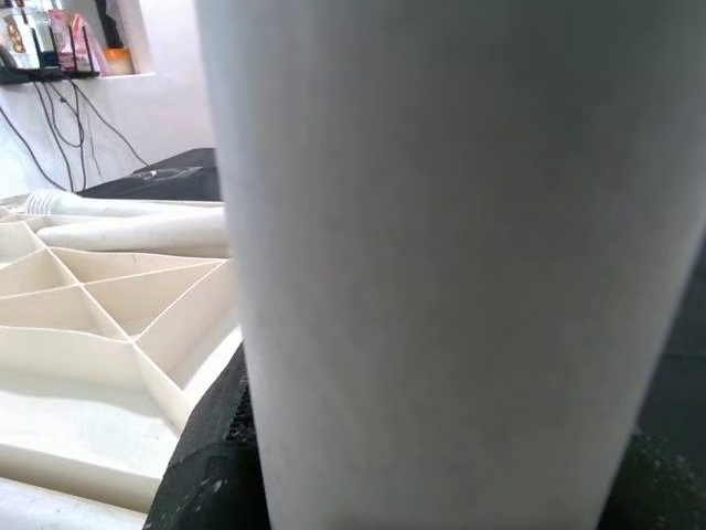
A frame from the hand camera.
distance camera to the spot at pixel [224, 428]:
6.3 centimeters
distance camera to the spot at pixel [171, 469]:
6.1 centimeters
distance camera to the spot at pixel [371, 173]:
4.7 centimeters
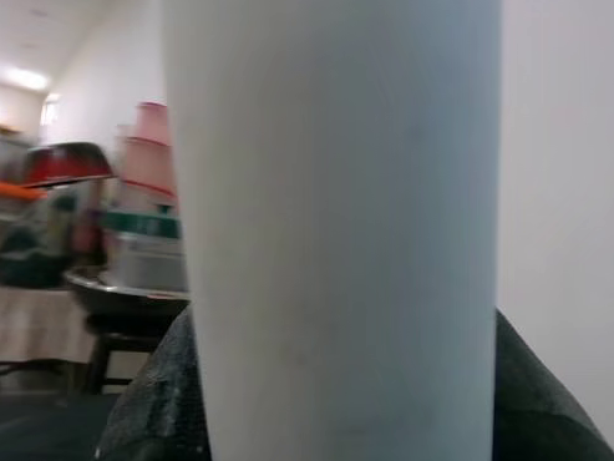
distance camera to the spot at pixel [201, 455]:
5.9 centimeters
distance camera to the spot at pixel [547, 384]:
6.9 centimeters
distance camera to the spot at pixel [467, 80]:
6.0 centimeters
